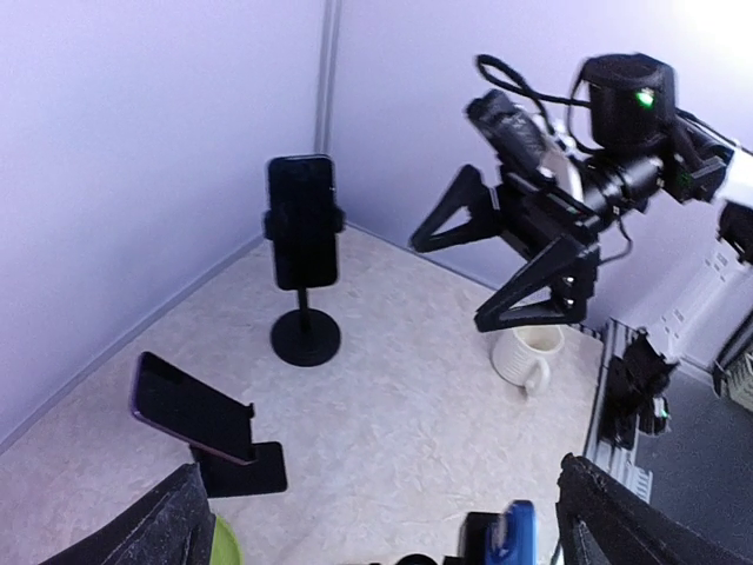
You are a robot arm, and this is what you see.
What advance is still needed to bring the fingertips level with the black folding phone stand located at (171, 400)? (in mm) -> 191 millimeters
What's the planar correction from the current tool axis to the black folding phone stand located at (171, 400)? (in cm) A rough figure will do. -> 19 centimeters left, 15 centimeters down
